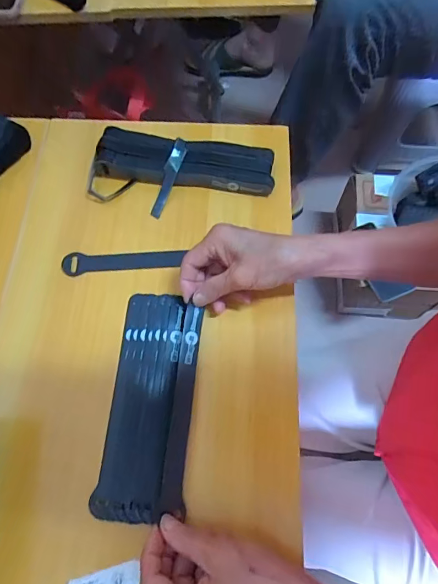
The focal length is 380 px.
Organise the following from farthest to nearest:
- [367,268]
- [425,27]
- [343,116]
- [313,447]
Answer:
[343,116] > [425,27] > [313,447] > [367,268]

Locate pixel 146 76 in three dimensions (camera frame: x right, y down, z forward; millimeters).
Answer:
(-208, -612, 1100)

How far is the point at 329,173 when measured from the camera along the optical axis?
1090 millimetres

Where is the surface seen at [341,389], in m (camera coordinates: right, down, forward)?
(0.140, 0.112, 0.433)

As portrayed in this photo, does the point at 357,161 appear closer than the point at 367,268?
No

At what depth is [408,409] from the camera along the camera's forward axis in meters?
0.37

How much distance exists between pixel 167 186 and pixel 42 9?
0.39 meters

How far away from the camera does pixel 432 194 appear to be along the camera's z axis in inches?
30.05

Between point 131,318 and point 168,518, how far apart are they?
0.587 ft

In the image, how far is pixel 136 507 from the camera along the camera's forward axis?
31.2 centimetres

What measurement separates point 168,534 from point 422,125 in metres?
1.17

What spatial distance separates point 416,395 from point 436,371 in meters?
0.03

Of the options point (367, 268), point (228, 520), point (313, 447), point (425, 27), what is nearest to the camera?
point (228, 520)

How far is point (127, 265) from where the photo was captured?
40.6 centimetres

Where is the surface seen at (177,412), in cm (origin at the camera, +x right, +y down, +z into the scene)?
(-3.8, 11.1, 34.9)

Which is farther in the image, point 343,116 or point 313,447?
point 343,116

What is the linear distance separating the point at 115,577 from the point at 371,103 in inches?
37.57

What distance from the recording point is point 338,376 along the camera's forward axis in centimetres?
43.5

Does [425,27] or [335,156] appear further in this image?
[335,156]

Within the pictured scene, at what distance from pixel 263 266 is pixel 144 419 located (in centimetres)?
17.5

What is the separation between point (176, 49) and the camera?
1.10 m

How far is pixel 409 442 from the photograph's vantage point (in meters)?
0.36

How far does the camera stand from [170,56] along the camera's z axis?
109.3 centimetres
